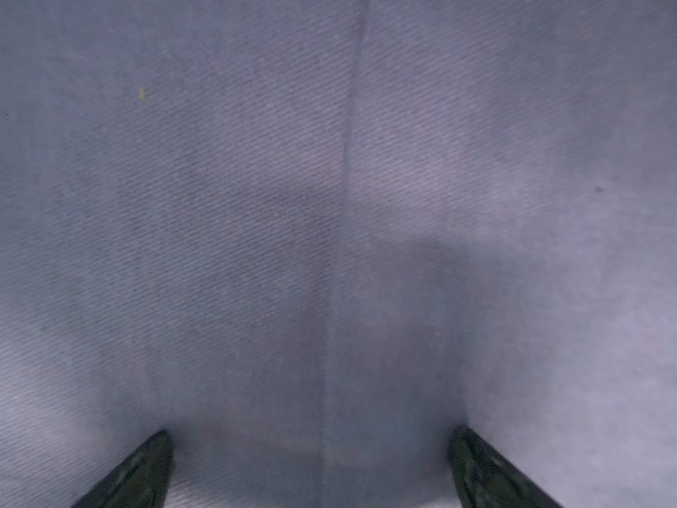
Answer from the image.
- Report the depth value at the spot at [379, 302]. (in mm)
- 86 millimetres
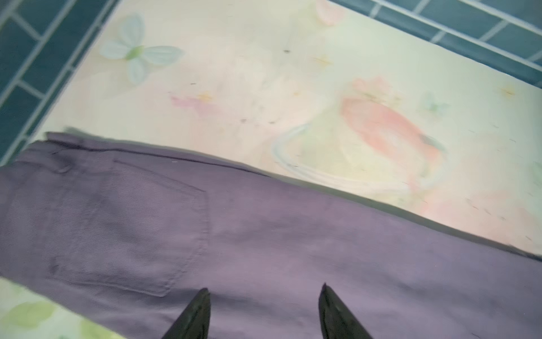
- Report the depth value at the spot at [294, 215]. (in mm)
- 255 millimetres
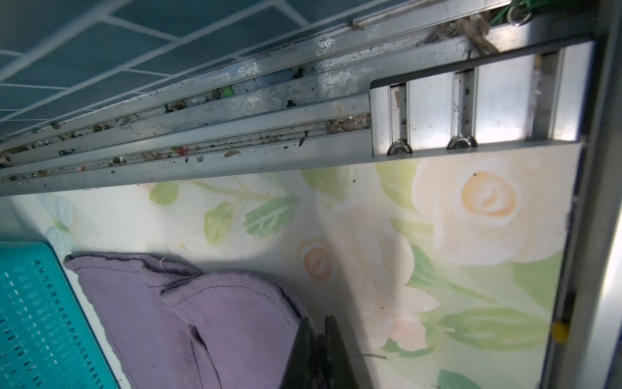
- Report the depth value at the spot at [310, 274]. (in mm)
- 148 millimetres
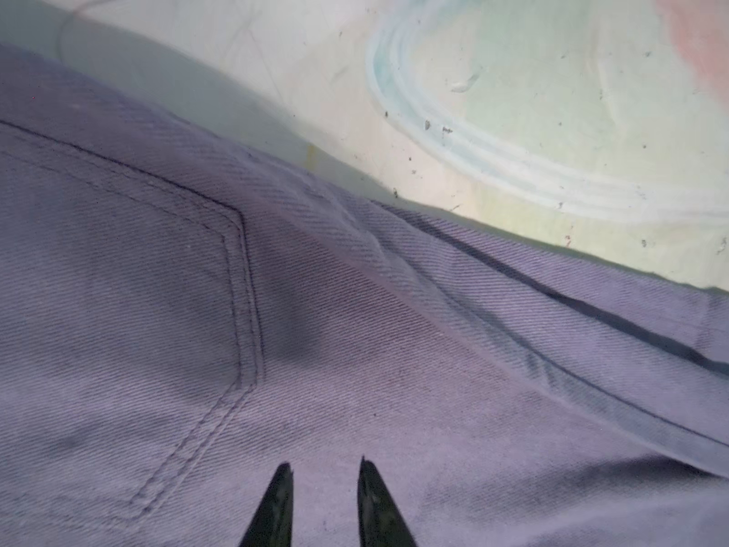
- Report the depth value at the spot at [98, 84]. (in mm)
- 102 millimetres
